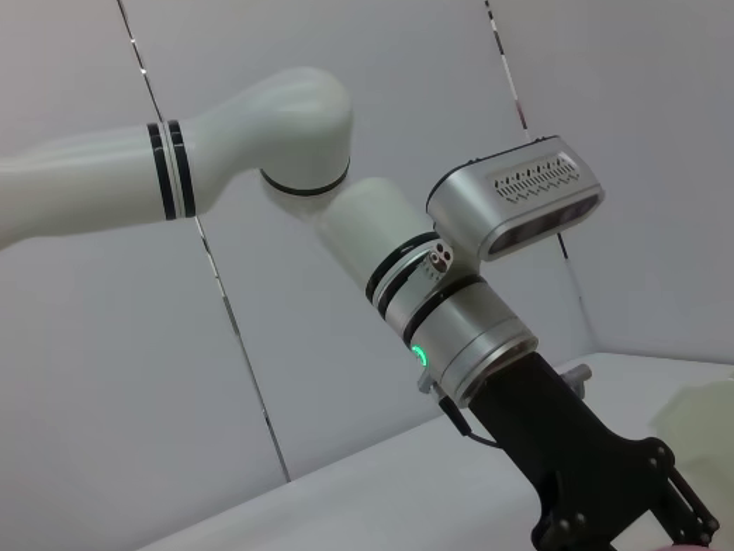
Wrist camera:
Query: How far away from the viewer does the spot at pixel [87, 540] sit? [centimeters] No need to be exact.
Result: 89 centimeters from the camera.
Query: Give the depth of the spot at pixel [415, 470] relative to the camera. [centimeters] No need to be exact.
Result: It's roughly 82 centimeters from the lens.
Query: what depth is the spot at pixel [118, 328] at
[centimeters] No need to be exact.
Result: 89 centimeters.
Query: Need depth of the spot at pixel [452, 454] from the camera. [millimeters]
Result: Maybe 833 millimeters.
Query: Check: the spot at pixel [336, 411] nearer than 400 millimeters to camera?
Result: No.
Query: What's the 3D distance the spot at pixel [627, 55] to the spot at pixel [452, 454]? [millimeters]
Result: Somewhere around 418 millimeters.
